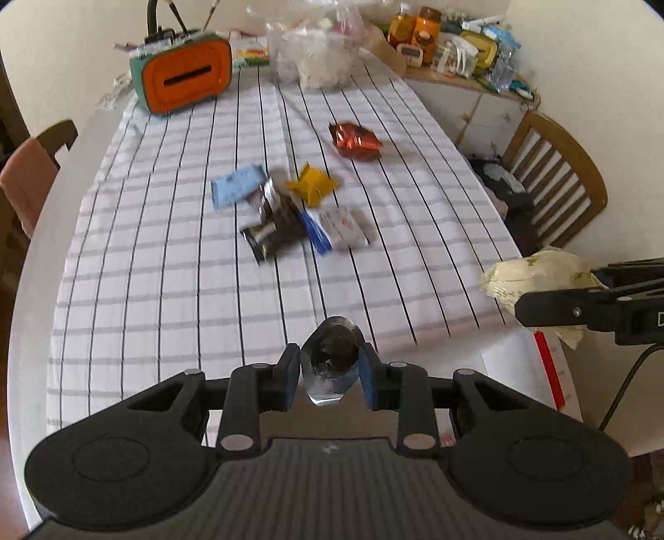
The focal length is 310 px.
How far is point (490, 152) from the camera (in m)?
0.988
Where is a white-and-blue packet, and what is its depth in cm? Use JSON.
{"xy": [340, 229], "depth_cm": 37.5}
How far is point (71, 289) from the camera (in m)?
0.304
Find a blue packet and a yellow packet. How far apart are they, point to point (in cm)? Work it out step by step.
Blue packet: at (236, 189), depth ≈ 40.1 cm
Yellow packet: at (313, 187), depth ≈ 41.3 cm
Difference in the image plane ≈ 10.6 cm
Depth difference = 41.3 - 40.1 = 1.2 cm
Straight-line distance = sqrt(difference in the image plane^2 + depth difference^2) = sqrt(10.6^2 + 1.2^2) = 10.7 cm
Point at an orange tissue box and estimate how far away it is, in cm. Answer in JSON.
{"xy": [184, 79], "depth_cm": 45.7}
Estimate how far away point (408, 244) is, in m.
0.407
